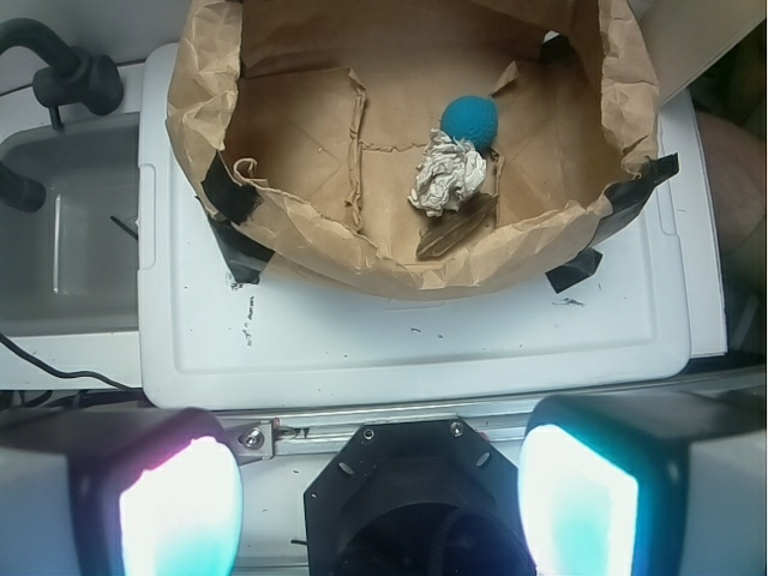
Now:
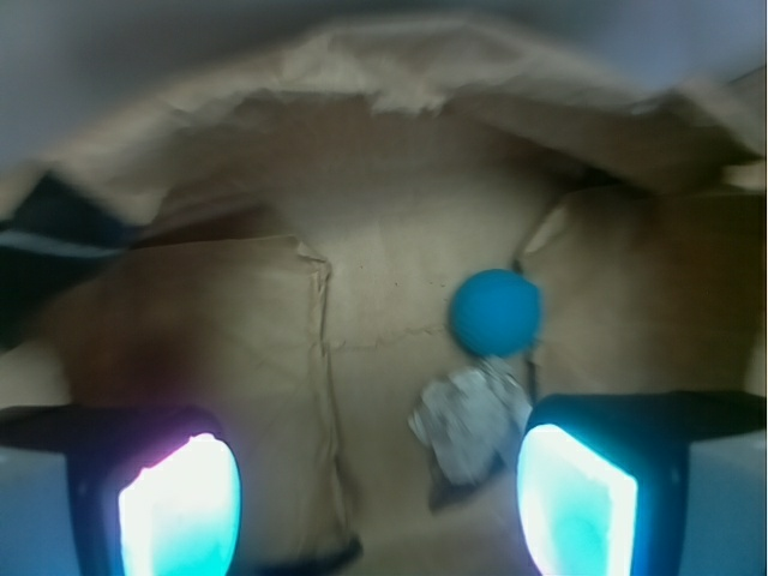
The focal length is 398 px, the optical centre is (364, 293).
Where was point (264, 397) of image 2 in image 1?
[319, 168]
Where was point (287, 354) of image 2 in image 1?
[336, 145]
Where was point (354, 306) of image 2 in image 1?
[381, 124]
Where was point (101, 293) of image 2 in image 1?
[235, 99]
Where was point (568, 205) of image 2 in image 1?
[528, 80]
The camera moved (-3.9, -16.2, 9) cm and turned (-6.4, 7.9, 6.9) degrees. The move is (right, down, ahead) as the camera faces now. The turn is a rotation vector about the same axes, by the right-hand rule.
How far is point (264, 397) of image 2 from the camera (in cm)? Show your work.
Same point in image 1: (319, 168)
Lens distortion: small
Corrected for the turn = (319, 168) rotated by (6.4, -7.9, -6.9) degrees = (240, 123)
Shift in y = 123 - 397 = -274 px
Pixels from centre = 123 - 293 = -170 px
Depth = (focal length * move down - pixels from centre * move ahead) / shift = (398 * (-16.2) - (-170) * 9) / (-274) = (-6447.6 - (-1530)) / (-274) = -4917.6 / (-274) = 17.9 cm
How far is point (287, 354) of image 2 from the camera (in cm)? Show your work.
Same point in image 1: (336, 145)
Lens distortion: small
Corrected for the turn = (336, 145) rotated by (6.4, -7.9, -6.9) degrees = (255, 96)
Shift in y = 96 - 354 = -258 px
Pixels from centre = 96 - 293 = -197 px
Depth = (focal length * move down - pixels from centre * move ahead) / shift = (398 * (-16.2) - (-197) * 9) / (-258) = (-6447.6 - (-1773)) / (-258) = -4674.6 / (-258) = 18.1 cm
